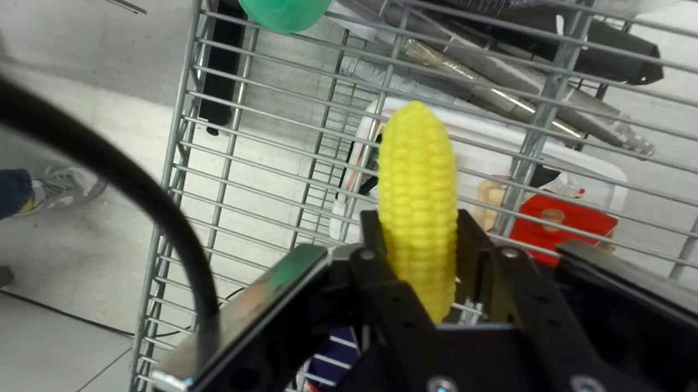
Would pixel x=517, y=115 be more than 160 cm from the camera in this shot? No.
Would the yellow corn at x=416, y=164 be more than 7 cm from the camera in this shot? Yes.
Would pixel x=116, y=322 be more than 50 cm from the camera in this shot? Yes.
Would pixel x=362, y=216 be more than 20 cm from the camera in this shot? No.
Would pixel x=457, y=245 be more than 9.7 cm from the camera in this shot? Yes.
